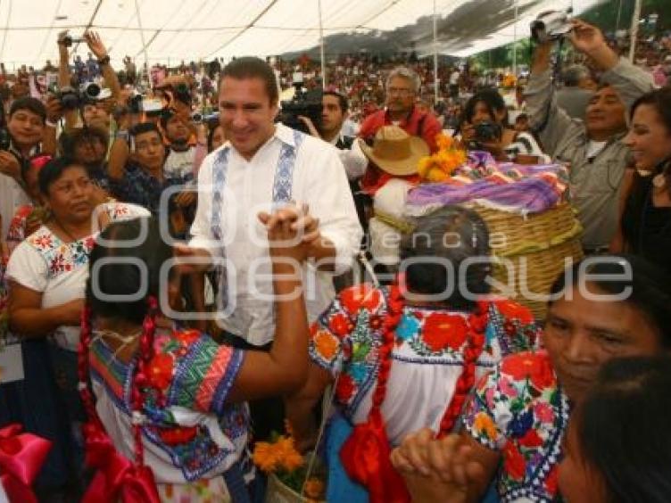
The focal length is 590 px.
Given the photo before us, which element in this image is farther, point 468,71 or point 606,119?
point 468,71

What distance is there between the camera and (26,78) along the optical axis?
7.81 m

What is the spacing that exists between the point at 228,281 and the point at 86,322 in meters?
0.72

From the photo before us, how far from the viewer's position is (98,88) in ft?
12.2

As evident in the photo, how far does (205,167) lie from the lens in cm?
210

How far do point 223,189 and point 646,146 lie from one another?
1497 mm

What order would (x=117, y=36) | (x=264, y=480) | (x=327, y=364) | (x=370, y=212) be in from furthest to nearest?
(x=117, y=36)
(x=370, y=212)
(x=264, y=480)
(x=327, y=364)

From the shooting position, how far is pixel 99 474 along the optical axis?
1365mm

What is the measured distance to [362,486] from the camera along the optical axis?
146 centimetres

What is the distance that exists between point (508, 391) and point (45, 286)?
5.07ft

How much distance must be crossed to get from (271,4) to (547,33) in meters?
6.25

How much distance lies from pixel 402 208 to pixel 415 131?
1.19 metres

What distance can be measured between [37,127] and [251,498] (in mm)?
2425

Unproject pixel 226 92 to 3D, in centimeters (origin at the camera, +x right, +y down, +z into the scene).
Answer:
(-35, -51, 191)

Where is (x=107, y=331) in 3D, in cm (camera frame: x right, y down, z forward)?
(-51, 18, 132)

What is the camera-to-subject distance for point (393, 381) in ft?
4.71

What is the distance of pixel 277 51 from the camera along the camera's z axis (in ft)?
36.9

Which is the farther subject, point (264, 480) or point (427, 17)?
point (427, 17)

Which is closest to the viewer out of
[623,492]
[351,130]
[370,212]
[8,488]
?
[623,492]

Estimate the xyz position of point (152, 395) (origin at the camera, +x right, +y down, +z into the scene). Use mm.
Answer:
(-388, 305, 1256)

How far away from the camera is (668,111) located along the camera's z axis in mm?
2016

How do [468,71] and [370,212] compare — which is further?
[468,71]

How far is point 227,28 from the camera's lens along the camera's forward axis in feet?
31.4
